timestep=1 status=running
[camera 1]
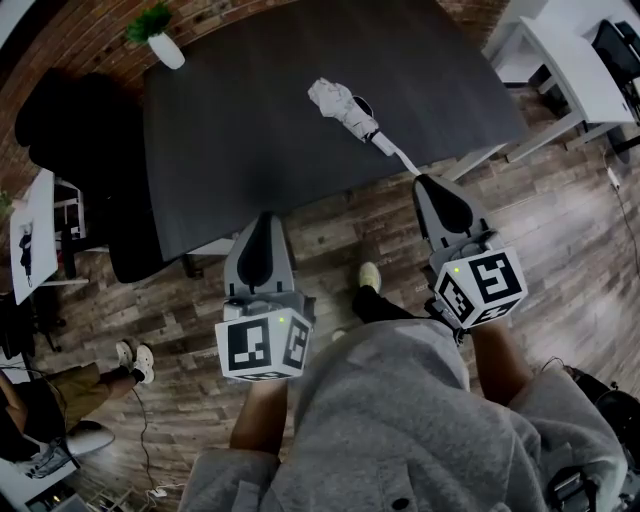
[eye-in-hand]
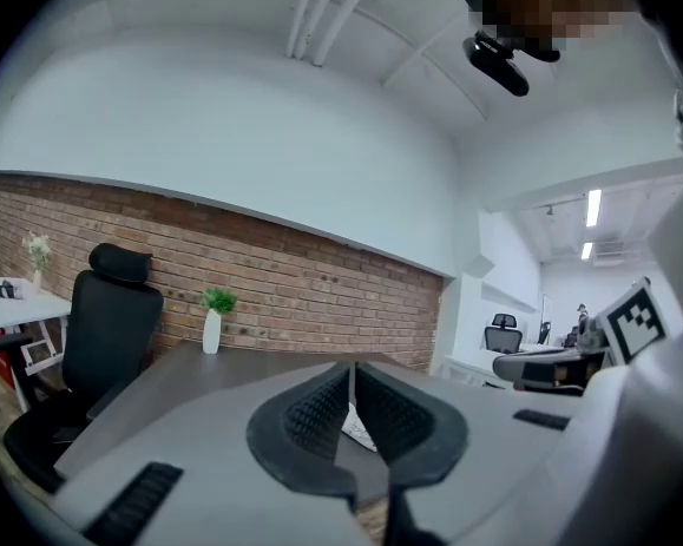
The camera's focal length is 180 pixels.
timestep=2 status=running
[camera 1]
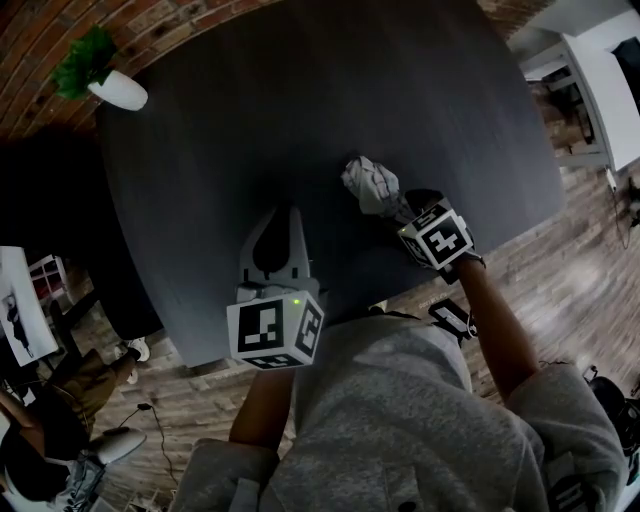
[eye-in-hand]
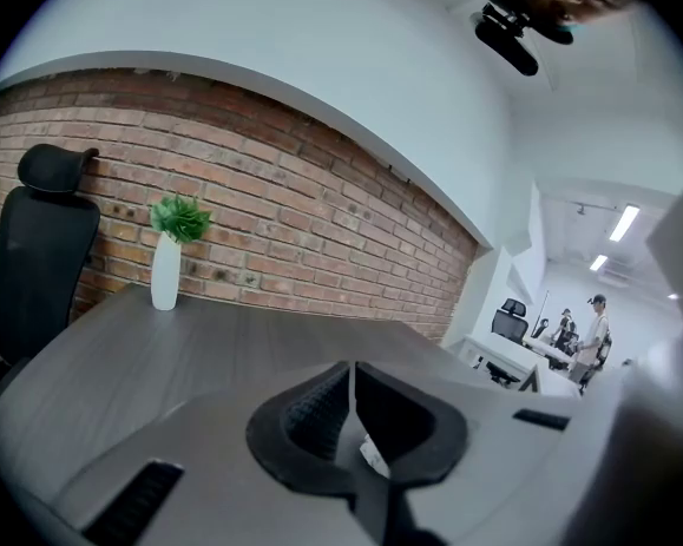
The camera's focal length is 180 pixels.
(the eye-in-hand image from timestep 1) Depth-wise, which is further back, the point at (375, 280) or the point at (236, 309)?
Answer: The point at (375, 280), it's more distant.
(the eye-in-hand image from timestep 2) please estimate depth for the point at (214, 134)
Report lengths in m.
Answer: Close to 0.403m.
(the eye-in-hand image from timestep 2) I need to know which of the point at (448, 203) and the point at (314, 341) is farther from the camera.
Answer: The point at (448, 203) sits farther back.
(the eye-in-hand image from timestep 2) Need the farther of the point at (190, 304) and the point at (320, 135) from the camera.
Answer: The point at (320, 135), it's more distant.
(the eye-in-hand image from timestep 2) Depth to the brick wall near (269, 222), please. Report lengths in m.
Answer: 0.554m, roughly.
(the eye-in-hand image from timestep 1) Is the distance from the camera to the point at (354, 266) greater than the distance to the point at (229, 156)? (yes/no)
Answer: Yes.
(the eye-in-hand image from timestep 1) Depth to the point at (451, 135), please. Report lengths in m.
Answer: Roughly 1.666m.
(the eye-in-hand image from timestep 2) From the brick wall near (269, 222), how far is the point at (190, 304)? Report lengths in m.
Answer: Roughly 0.355m.
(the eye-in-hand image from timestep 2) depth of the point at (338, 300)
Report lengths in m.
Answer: About 0.744m.
